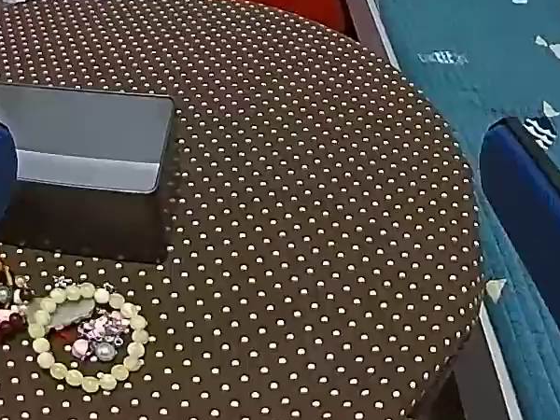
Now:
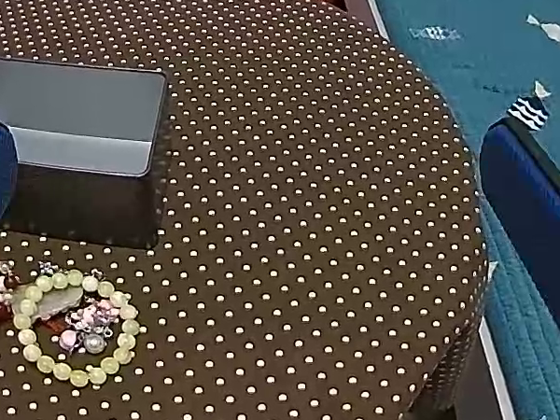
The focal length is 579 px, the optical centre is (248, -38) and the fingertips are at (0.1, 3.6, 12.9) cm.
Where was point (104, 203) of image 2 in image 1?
[114, 220]
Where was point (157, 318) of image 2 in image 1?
[166, 328]
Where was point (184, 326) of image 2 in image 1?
[191, 335]
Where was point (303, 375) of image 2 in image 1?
[306, 380]
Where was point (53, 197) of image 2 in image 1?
[66, 215]
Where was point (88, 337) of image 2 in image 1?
[99, 346]
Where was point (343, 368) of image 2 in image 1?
[343, 373]
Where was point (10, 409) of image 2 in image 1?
[24, 413]
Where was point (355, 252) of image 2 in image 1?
[356, 265]
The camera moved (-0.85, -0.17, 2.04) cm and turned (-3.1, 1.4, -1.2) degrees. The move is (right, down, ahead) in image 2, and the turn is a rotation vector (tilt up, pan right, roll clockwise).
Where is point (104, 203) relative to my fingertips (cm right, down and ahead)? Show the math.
Match in image 1: (114, 220)
Lens distortion: too large to triangulate
Depth ~ 29.8 cm
Right of the camera ~ -8.1 cm
Down from the camera ~ 13.5 cm
Offset = (right, down, depth) - fingertips = (-8.1, 13.5, 29.8) - (0.1, 3.6, 12.9) = (-8.2, 9.9, 16.9) cm
Between the fingers? no
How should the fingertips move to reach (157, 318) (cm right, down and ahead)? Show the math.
Match in image 1: (166, 328)
Lens distortion: too large to triangulate
Depth ~ 27.4 cm
Right of the camera ~ -5.1 cm
Down from the camera ~ 19.8 cm
Offset = (right, down, depth) - fingertips = (-5.1, 19.8, 27.4) - (0.1, 3.6, 12.9) = (-5.2, 16.2, 14.5) cm
Between the fingers? no
